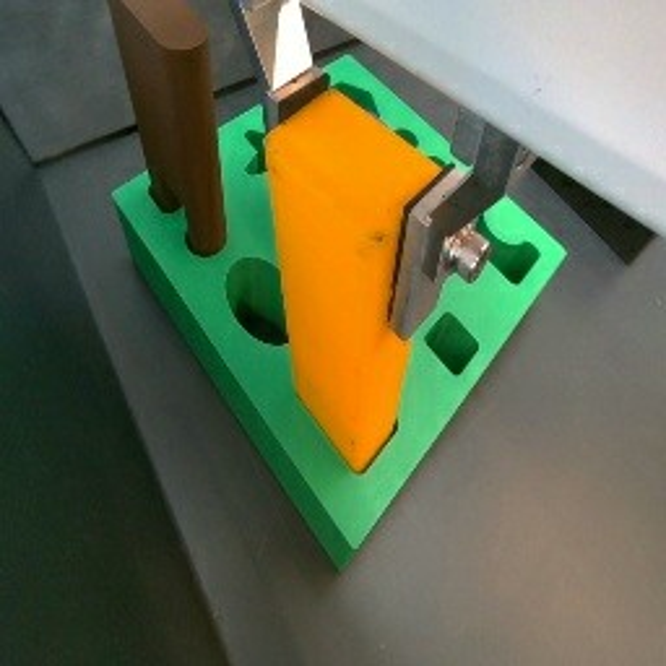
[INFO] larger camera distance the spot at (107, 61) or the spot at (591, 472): the spot at (107, 61)
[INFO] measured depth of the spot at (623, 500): 27.3 centimetres
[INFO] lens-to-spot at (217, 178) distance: 22.7 centimetres
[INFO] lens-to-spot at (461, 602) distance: 23.6 centimetres
